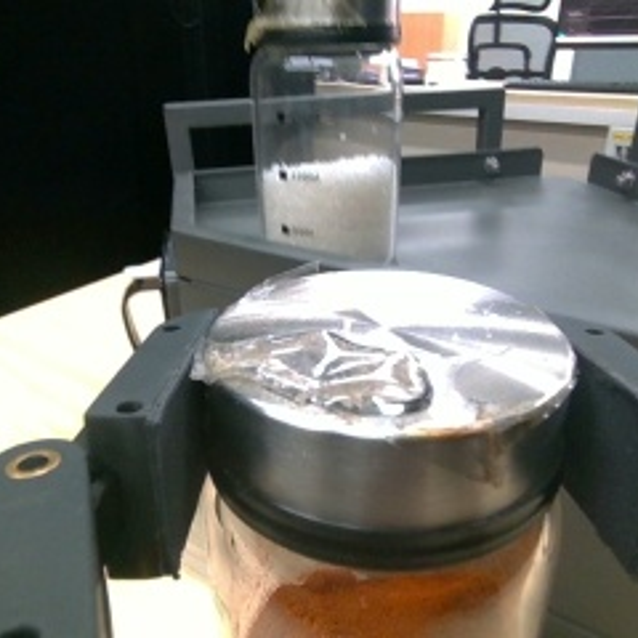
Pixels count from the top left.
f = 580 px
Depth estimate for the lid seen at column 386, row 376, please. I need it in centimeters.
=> About 8.1 cm
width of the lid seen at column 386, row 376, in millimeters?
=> About 50 mm
